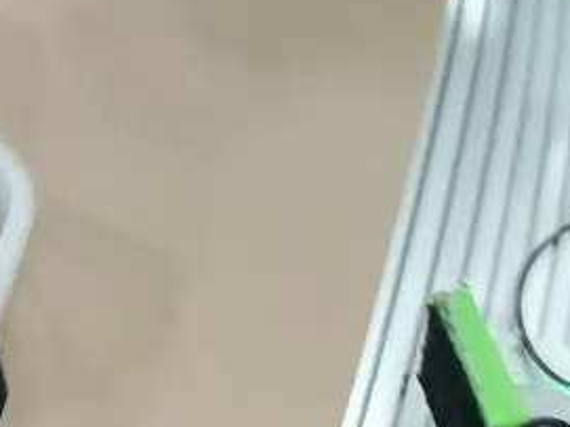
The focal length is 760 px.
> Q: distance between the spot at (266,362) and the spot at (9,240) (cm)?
~19.7 cm.
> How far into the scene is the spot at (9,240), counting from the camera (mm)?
~390 mm.
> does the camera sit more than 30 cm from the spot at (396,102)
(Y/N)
Y.
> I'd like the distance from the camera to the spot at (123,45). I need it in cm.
~55.2 cm.
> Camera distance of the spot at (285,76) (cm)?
~56.5 cm.
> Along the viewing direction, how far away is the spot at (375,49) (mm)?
~584 mm.
